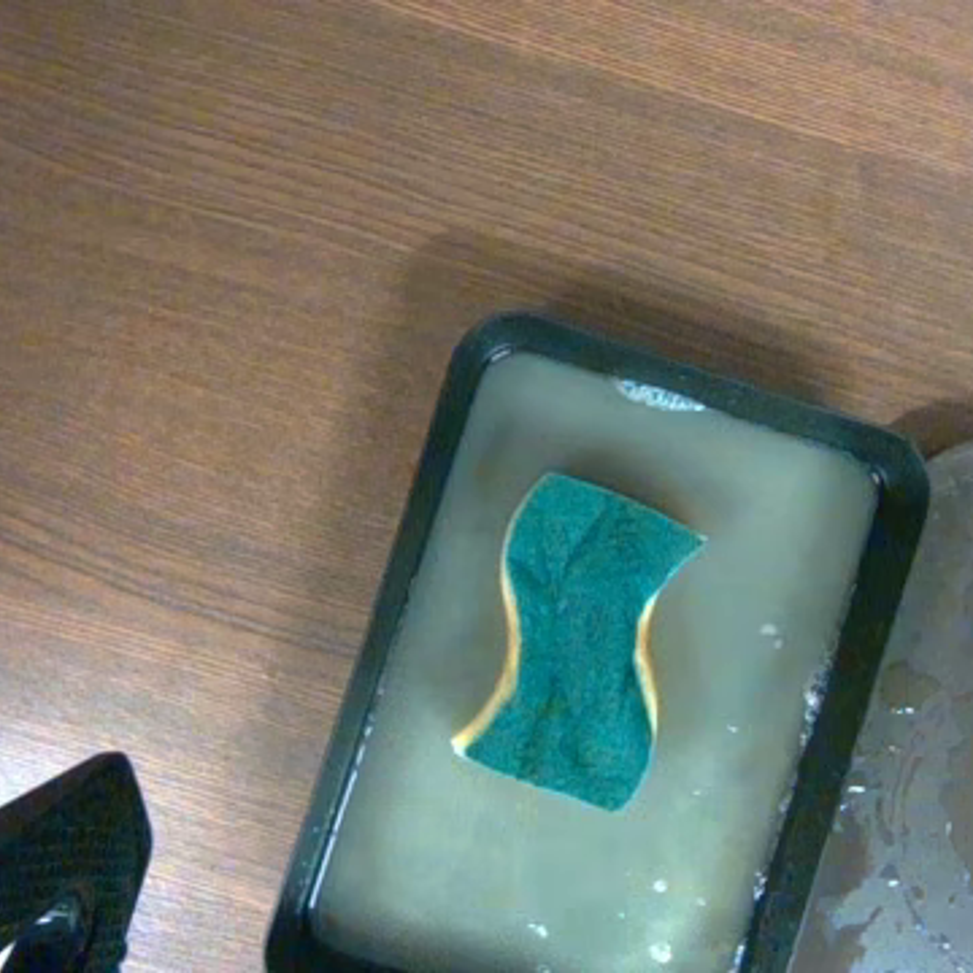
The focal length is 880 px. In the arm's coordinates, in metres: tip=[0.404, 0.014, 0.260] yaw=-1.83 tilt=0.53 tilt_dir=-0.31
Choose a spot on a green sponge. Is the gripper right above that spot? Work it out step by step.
Green sponge: pixel (560, 731)
Where the gripper would land: (561, 621)
Gap right in the picture ~ 0.000 m
Gap up in the picture ~ -0.040 m
Picture right, in the arm's axes = (cos(yaw), sin(yaw)) = (cos(-1.83), sin(-1.83)) = (-0.256, -0.967)
Picture up, in the arm's axes = (-sin(yaw), cos(yaw)) = (0.967, -0.256)
Move = gap right * picture right + gap up * picture up = 0.000 * (-0.256, -0.967) + (-0.040) * (0.967, -0.256) = (-0.039, 0.010) m
Goal = tip + move = (0.404, 0.014) + (-0.039, 0.010) = (0.365, 0.024) m
Length of the move = sqrt((-0.039)**2 + 0.010**2) = 0.040 m
Lined up (within 0.02 m)? 0.040 >= 0.02, so no
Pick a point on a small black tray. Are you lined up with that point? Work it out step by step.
Small black tray: pixel (517, 333)
Where the gripper would land: (561, 621)
Gap right in the picture ~ -0.020 m
Gap up in the picture ~ 0.115 m
Picture right, in the arm's axes = (cos(yaw), sin(yaw)) = (cos(-1.83), sin(-1.83)) = (-0.256, -0.967)
Picture up, in the arm's axes = (-sin(yaw), cos(yaw)) = (0.967, -0.256)
Move = gap right * picture right + gap up * picture up = -0.020 * (-0.256, -0.967) + 0.115 * (0.967, -0.256) = (0.116, -0.010) m
Goal = tip + move = (0.404, 0.014) + (0.116, -0.010) = (0.520, 0.004) m
Length of the move = sqrt(0.116**2 + (-0.010)**2) = 0.116 m
Lined up (within 0.02 m)? 0.116 >= 0.02, so no
